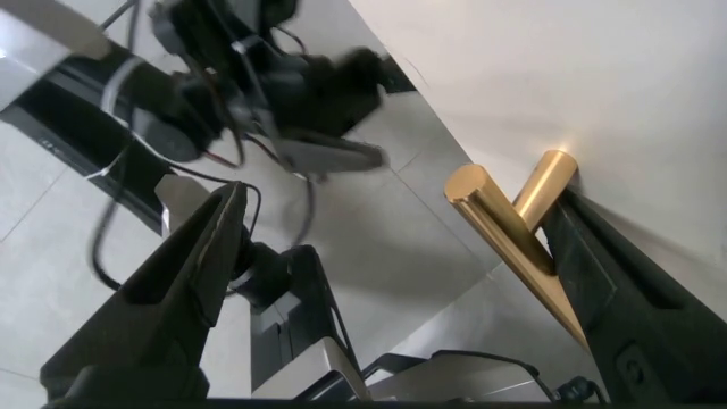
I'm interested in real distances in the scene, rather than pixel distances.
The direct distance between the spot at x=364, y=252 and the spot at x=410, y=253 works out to 10 centimeters.
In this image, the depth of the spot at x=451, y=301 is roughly 90 centimeters.
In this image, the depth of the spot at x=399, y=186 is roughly 70 centimeters.
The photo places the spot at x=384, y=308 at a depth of 86 centimeters.
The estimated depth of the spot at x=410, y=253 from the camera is 79 centimeters.
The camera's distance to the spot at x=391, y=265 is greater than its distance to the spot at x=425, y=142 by 13 centimeters.
